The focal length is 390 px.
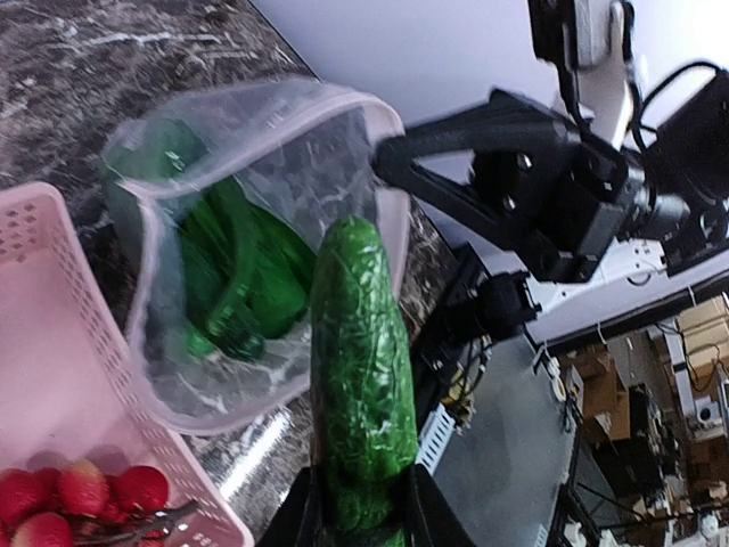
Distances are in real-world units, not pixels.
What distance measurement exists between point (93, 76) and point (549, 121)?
45.8 cm

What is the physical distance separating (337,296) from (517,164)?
0.391ft

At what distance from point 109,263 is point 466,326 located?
1.482 ft

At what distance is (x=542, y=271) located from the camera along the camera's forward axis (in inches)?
6.33

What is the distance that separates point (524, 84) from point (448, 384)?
479mm

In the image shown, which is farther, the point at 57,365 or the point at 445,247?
the point at 445,247

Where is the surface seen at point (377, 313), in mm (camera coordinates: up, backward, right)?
(-8, -76, 4)

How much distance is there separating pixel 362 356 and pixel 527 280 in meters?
0.461

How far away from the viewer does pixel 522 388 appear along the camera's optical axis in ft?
2.210

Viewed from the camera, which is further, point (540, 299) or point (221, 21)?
point (221, 21)

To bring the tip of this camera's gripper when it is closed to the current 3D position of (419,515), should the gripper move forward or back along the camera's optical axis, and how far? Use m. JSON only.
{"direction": "back", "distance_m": 0.026}

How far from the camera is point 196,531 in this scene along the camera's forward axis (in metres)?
0.239

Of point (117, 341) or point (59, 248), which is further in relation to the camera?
point (59, 248)

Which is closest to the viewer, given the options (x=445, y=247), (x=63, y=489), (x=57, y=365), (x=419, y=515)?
(x=419, y=515)

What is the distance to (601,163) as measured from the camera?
137mm

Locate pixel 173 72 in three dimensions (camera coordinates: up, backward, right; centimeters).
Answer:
(26.0, -41.9, -23.3)

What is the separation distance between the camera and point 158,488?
0.681 ft

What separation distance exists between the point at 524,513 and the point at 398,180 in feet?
2.142

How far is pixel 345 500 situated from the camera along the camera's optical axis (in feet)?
0.248

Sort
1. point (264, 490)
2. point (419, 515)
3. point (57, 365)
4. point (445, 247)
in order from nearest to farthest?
point (419, 515), point (57, 365), point (264, 490), point (445, 247)

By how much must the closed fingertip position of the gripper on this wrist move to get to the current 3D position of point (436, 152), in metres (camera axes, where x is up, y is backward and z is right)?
(0.104, -0.060, 0.031)

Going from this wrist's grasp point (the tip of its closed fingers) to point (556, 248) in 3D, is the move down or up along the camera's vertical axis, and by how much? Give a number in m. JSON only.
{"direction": "up", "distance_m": 0.065}

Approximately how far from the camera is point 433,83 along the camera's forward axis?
603 mm

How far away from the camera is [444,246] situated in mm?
677

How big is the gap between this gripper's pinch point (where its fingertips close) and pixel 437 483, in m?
0.429

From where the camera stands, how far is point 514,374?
2.195ft

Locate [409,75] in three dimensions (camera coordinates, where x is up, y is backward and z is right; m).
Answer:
(0.345, -0.613, 0.095)
